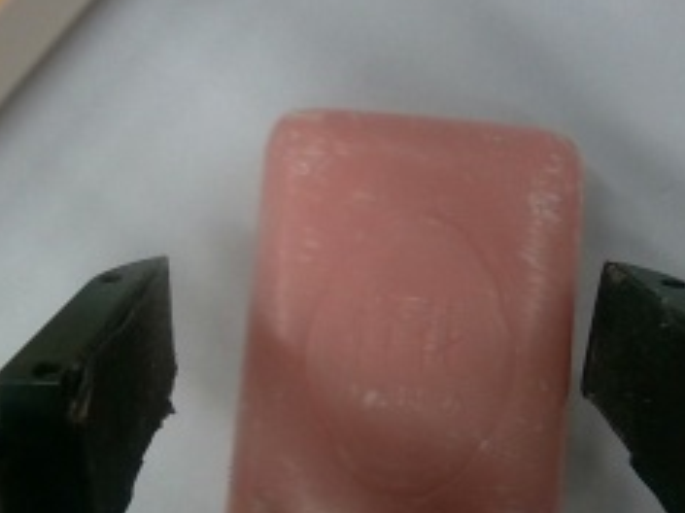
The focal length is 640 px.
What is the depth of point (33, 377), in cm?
6.4
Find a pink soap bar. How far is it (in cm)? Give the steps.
Location: (400, 424)
Opposite edges: (249, 339), (565, 374)
Size in the image = sqrt((565 - 249)^2 + (374 - 339)^2) = 318 px
Actual size ≈ 4.2 cm
Depth = focal length * actual size / size in the image = 640 * 4.2 / 318 = 8.5 cm
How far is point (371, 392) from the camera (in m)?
0.081
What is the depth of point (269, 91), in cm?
13.3
